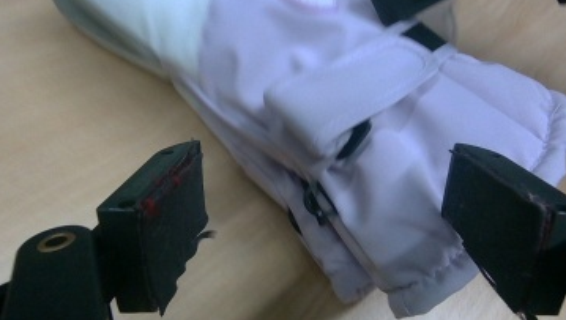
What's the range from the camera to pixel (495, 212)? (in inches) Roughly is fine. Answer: 3in
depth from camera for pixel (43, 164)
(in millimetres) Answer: 161mm
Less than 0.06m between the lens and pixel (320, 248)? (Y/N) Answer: N
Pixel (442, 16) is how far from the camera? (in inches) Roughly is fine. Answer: 10in
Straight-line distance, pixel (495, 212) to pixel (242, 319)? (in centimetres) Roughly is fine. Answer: 10cm
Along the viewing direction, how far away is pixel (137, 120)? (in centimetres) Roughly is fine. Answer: 18cm
